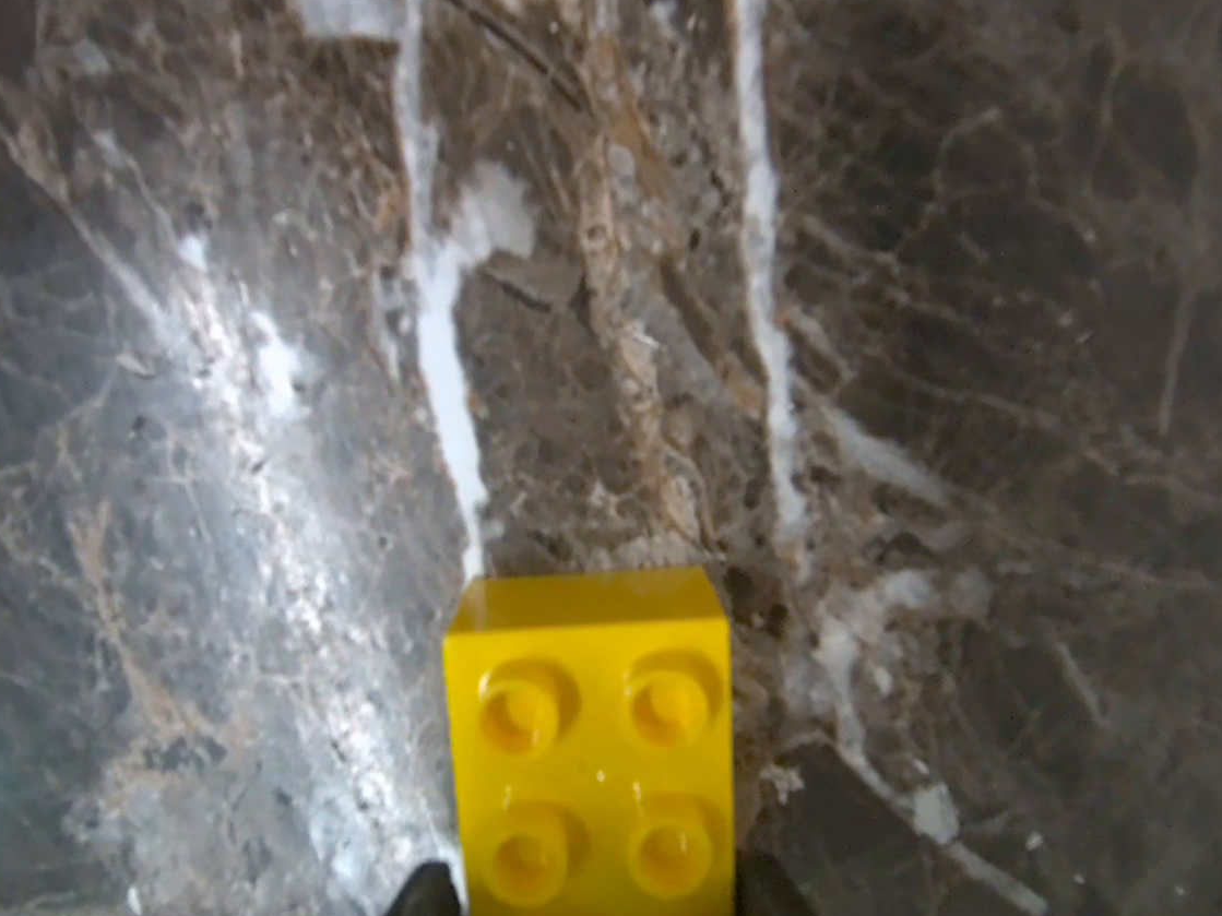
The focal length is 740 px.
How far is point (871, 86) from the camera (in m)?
0.089
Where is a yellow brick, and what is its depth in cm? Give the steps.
Pixel: (586, 664)
Opposite edges: (458, 806), (732, 797)
Apparent size = sqrt((732 - 458)^2 + (806 - 797)^2) = 274 px
Actual size: about 3.1 cm
Distance from the camera = focal length * actual size / apparent size = 740 * 3.1 / 274 = 8.4 cm
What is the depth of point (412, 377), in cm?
9.4
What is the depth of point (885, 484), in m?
0.098
